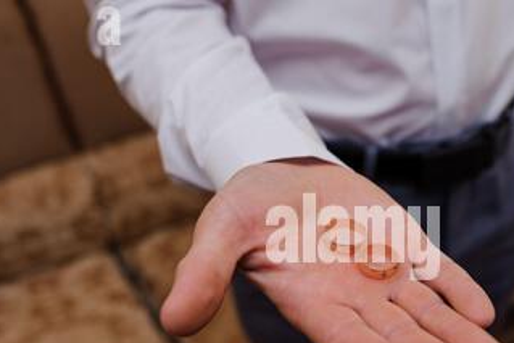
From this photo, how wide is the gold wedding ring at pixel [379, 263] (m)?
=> 0.021 meters
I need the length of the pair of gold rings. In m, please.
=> 0.043 meters
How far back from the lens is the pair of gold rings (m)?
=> 0.534 meters
